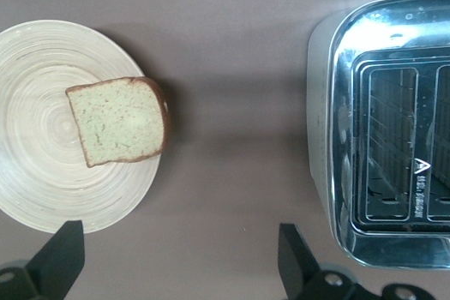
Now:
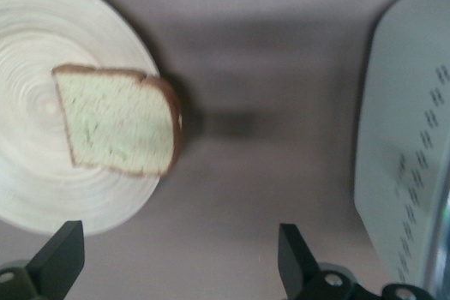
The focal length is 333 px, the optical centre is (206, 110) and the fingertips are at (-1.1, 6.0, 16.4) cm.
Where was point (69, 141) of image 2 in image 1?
[83, 147]
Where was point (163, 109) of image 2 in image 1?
[151, 97]
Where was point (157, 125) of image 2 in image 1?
[149, 112]
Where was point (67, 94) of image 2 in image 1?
[78, 107]
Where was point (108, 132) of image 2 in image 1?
[113, 130]
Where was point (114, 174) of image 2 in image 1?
[122, 167]
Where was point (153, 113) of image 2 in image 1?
[144, 103]
